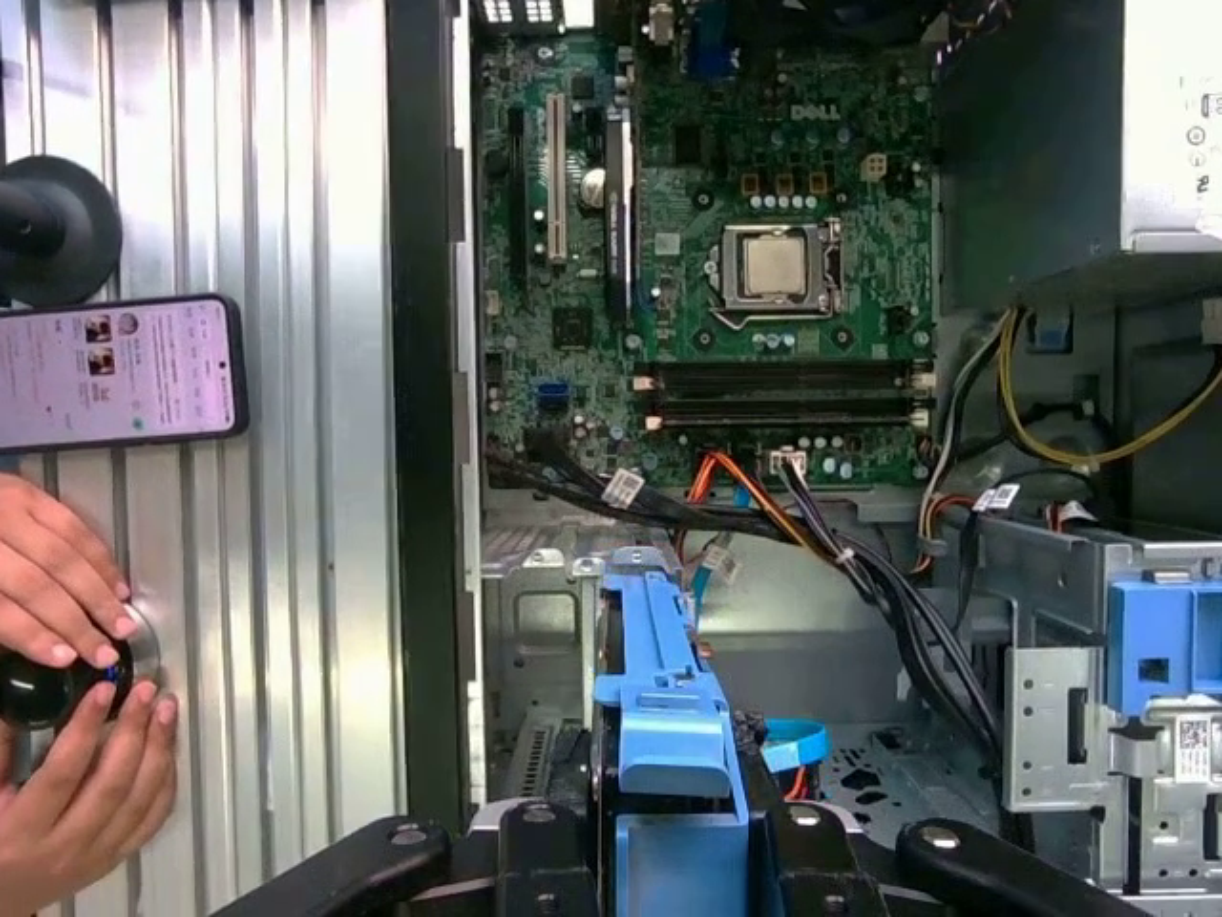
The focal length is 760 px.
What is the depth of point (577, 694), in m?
0.43
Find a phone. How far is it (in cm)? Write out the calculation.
Location: (142, 371)
Edge pixels: (114, 303), (125, 446)
Size in the image = √((125 - 114)² + (446 - 303)²) = 143 px
Real size ≈ 7.9 cm
Depth = focal length · real size / size in the image = 760 · 7.9 / 143 = 42.0 cm
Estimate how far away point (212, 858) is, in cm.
44.2
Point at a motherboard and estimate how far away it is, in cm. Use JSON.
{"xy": [707, 214], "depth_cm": 40.6}
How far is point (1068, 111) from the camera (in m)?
0.30
